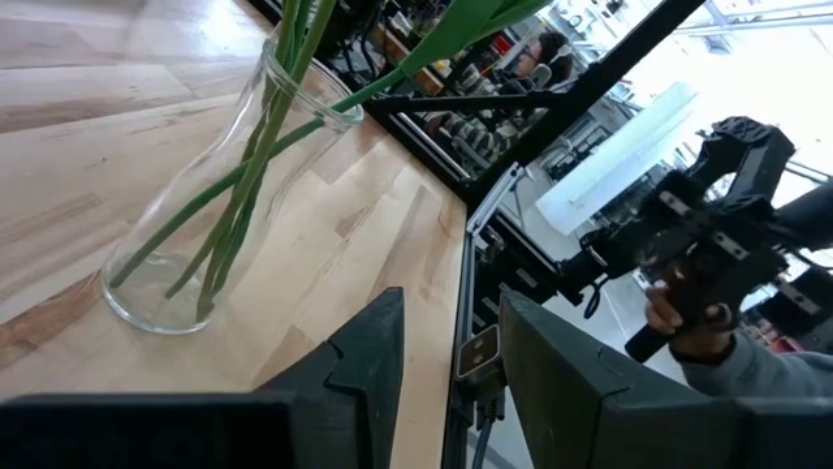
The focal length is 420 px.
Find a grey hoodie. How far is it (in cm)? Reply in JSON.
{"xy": [747, 365], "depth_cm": 36.0}
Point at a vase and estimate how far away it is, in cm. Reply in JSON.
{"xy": [154, 288], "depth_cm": 20.1}
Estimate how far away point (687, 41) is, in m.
4.328
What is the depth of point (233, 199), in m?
0.182
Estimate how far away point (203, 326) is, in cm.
22.3
